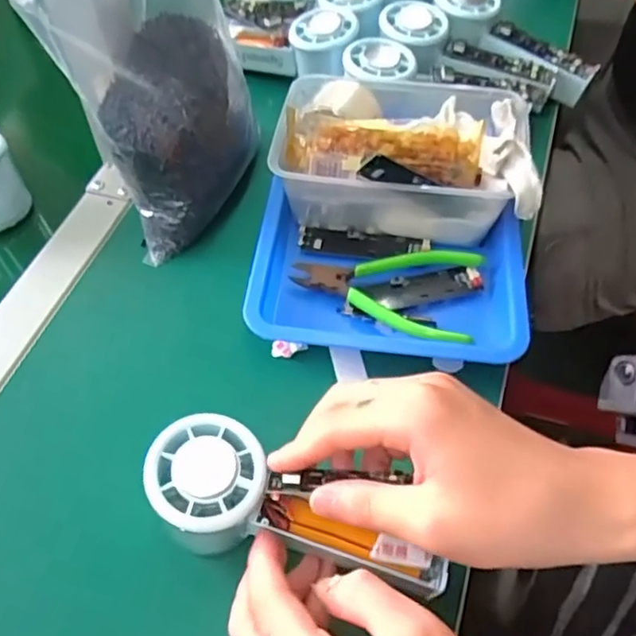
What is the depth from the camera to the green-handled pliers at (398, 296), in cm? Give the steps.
Opposite edges: (292, 270), (482, 287)
Real size across the line of sight: about 12.6 cm
Apparent size = sqrt((482 - 292)^2 + (287 - 270)^2) = 191 px
Focal length: about 620 px
Distance from the camera = focal length * real size / apparent size = 620 * 12.6 / 191 = 40.9 cm
